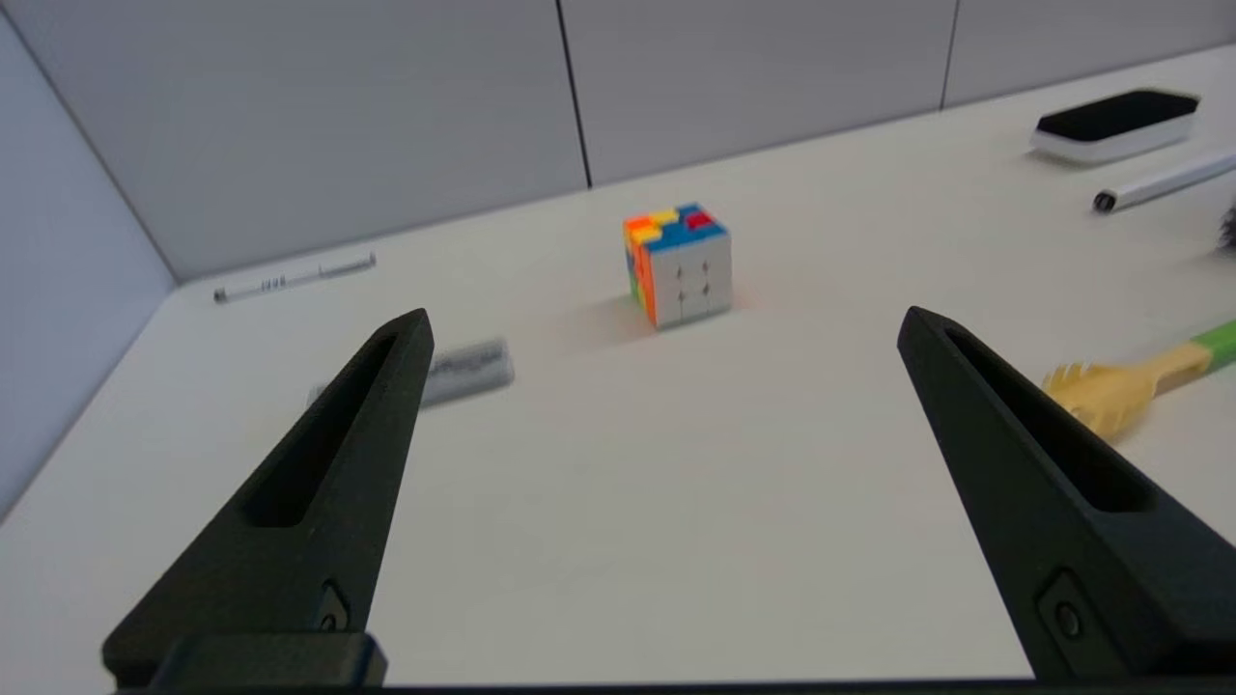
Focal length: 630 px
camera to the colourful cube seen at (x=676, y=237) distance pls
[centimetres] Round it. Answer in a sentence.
Seen from the camera, the colourful cube seen at (x=676, y=237) lies at a depth of 40 centimetres.

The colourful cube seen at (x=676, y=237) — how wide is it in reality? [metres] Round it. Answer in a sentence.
Width-wise, the colourful cube seen at (x=676, y=237) comes in at 0.07 metres.

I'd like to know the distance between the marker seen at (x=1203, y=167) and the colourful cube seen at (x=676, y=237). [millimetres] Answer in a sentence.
The vector from the marker seen at (x=1203, y=167) to the colourful cube seen at (x=676, y=237) has a length of 417 millimetres.

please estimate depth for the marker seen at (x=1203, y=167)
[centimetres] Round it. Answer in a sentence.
The marker seen at (x=1203, y=167) is at a depth of 47 centimetres.

